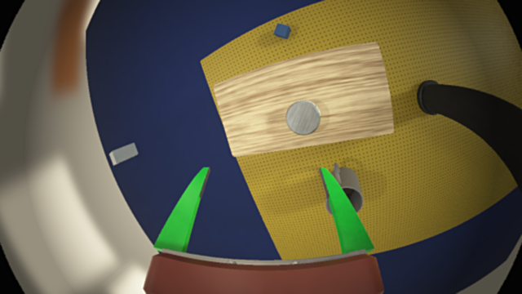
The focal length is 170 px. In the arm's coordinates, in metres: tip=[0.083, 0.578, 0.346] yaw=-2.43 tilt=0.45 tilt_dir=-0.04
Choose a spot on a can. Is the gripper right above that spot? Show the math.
Can: pixel (303, 118)
Spot straight below the gripper: (301, 121)
Error right in the picture ≈ 0.002 m
Error up in the picture ≈ 0.009 m
Picture right, in the arm's axes = (cos(yaw), sin(yaw)) = (cos(-2.43), sin(-2.43)) = (-0.757, -0.653)
Picture up, in the arm's axes = (-sin(yaw), cos(yaw)) = (0.653, -0.757)
Move = error right · picture right + error up · picture up = 0.002 · (-0.757, -0.653) + 0.009 · (0.653, -0.757) = (0.004, -0.008) m
Goal = tip + move = (0.083, 0.578) + (0.004, -0.008) = (0.087, 0.570) m
Distance to move = √(0.004² + (-0.008)²) = 0.009 m
Lined up (within 0.02 m)? 0.009 < 0.02, so yes
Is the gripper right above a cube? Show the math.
Cube: pixel (282, 31)
Spot straight below the gripper: (301, 121)
Error right in the picture ≈ -0.049 m
Error up in the picture ≈ 0.222 m
Picture right, in the arm's axes = (cos(yaw), sin(yaw)) = (cos(-2.43), sin(-2.43)) = (-0.757, -0.653)
Picture up, in the arm's axes = (-sin(yaw), cos(yaw)) = (0.653, -0.757)
Move = error right · picture right + error up · picture up = -0.049 · (-0.757, -0.653) + 0.222 · (0.653, -0.757) = (0.182, -0.136) m
Goal = tip + move = (0.083, 0.578) + (0.182, -0.136) = (0.265, 0.442) m
Distance to move = √(0.182² + (-0.136)²) = 0.227 m
Lined up (within 0.02 m)? 0.227 ≥ 0.02, so no
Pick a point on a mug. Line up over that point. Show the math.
Mug: pixel (347, 182)
Spot straight below the gripper: (301, 121)
Error right in the picture ≈ 0.124 m
Error up in the picture ≈ -0.118 m
Picture right, in the arm's axes = (cos(yaw), sin(yaw)) = (cos(-2.43), sin(-2.43)) = (-0.757, -0.653)
Picture up, in the arm's axes = (-sin(yaw), cos(yaw)) = (0.653, -0.757)
Move = error right · picture right + error up · picture up = 0.124 · (-0.757, -0.653) + (-0.118) · (0.653, -0.757) = (-0.171, 0.008) m
Goal = tip + move = (0.083, 0.578) + (-0.171, 0.008) = (-0.088, 0.586) m
Distance to move = √((-0.171)² + 0.008²) = 0.171 m
Lined up before moving (within 0.02 m)? 0.171 ≥ 0.02, so no
